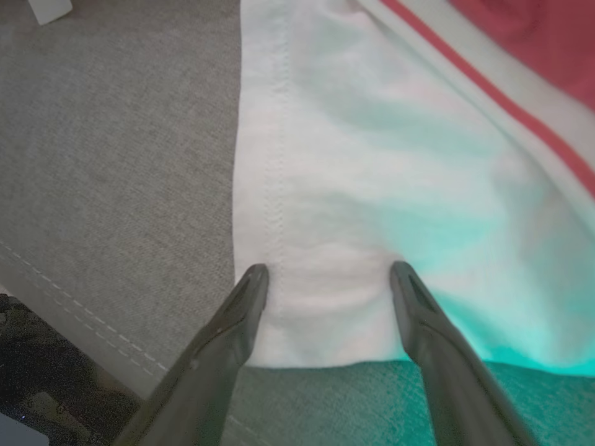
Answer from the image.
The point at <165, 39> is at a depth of 137 millimeters.
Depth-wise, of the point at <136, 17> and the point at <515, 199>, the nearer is the point at <515, 199>.
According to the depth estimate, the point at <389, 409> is 88 millimeters from the camera.
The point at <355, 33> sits 107 millimeters from the camera.
